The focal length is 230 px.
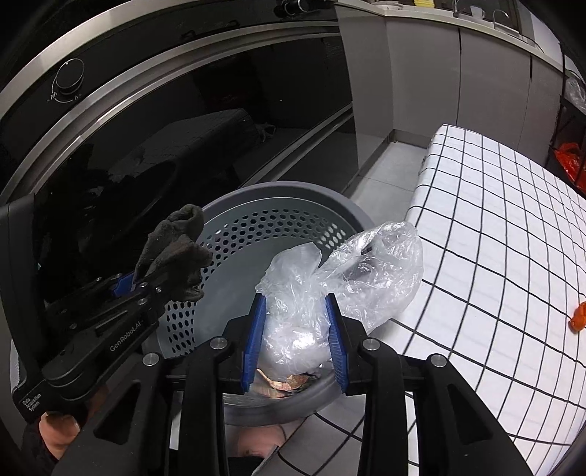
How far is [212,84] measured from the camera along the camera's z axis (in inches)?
10.77

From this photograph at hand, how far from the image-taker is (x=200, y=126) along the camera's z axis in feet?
0.976

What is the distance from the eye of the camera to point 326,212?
25.4 centimetres

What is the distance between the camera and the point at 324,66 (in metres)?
0.441

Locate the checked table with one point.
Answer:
(494, 220)

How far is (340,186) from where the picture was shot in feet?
2.496

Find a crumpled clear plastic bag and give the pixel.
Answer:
[366, 271]

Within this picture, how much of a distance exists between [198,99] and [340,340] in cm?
36.9

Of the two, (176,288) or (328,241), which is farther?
(328,241)

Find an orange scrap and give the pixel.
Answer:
[579,317]

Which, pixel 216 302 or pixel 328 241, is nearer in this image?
pixel 328 241

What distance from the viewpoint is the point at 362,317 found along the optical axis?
5.01 inches

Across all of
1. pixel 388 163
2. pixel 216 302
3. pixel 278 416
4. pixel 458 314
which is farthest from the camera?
pixel 388 163

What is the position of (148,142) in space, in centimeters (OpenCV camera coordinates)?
(-20.7, -15.3, 24.3)

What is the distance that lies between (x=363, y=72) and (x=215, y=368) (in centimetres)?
89.9

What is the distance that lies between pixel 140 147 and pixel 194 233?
0.618 feet

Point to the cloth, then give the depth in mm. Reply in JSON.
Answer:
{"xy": [172, 249], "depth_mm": 161}

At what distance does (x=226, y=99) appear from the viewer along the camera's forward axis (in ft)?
1.009

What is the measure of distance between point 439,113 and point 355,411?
1230mm

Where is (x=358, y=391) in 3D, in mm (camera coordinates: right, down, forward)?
(22, 48, 64)

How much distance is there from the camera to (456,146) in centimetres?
29.3
